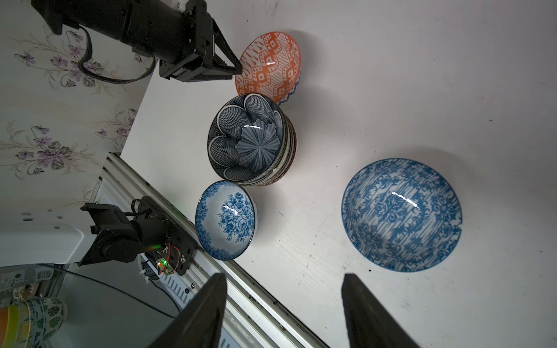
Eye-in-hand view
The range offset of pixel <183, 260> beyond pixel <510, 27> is 0.148 meters.
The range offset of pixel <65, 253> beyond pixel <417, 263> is 0.047 meters.
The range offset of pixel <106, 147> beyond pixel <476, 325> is 0.319 meters.
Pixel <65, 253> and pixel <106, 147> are 0.386 meters apart.
